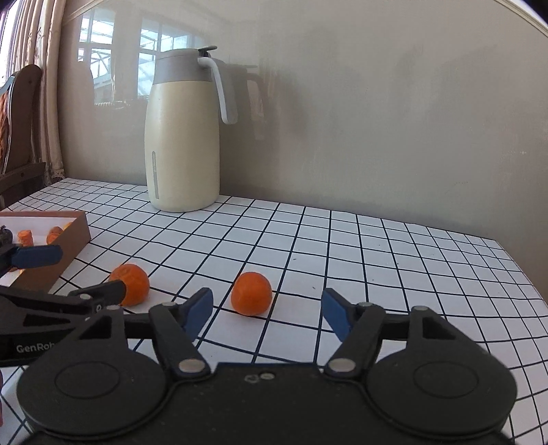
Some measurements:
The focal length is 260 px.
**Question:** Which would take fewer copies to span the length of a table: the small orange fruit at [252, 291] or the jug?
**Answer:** the jug

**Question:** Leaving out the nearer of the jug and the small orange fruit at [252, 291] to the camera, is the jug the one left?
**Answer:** yes

